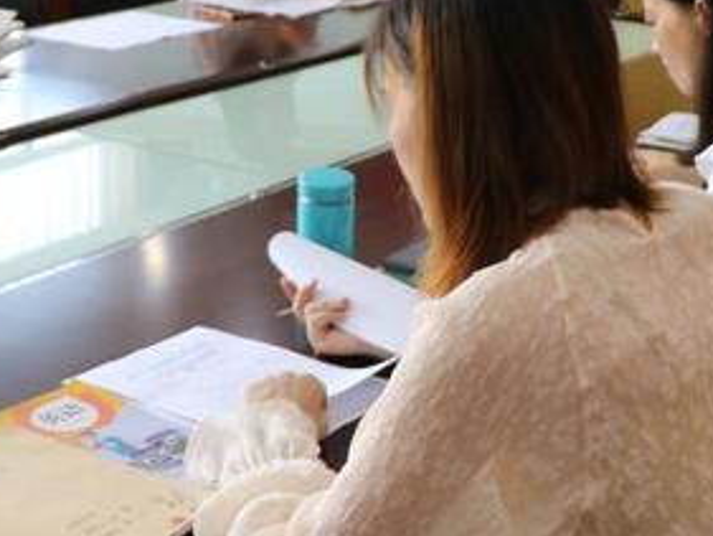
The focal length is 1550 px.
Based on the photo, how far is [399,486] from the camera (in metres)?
1.05

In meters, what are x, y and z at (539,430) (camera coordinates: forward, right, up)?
(1.05, 0.12, -0.11)

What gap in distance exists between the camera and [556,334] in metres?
1.04

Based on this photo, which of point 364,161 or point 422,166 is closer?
point 422,166

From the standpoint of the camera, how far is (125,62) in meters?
2.92

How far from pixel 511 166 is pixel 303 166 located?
1.30 metres

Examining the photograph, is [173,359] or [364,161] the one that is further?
[364,161]

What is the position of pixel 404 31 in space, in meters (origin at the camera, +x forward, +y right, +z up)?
(1.14, 0.04, 0.17)

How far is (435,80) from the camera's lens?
1107 mm

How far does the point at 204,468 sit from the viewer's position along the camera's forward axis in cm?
132

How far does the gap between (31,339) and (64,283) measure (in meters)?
0.17

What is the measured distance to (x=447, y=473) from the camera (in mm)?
1048

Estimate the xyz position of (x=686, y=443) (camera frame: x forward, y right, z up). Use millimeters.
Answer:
(1085, 227, -120)

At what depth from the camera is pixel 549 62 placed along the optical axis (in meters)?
1.09

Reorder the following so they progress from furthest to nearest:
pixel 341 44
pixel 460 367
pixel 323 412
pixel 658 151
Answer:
pixel 341 44
pixel 658 151
pixel 323 412
pixel 460 367

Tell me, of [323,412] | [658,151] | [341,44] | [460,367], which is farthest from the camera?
[341,44]

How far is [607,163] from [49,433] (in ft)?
1.89

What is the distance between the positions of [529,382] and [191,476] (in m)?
0.39

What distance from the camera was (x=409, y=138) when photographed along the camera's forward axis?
3.74ft

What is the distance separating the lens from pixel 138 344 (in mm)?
1632

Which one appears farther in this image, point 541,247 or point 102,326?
point 102,326

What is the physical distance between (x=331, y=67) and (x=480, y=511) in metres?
2.08

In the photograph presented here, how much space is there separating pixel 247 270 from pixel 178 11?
5.60 ft
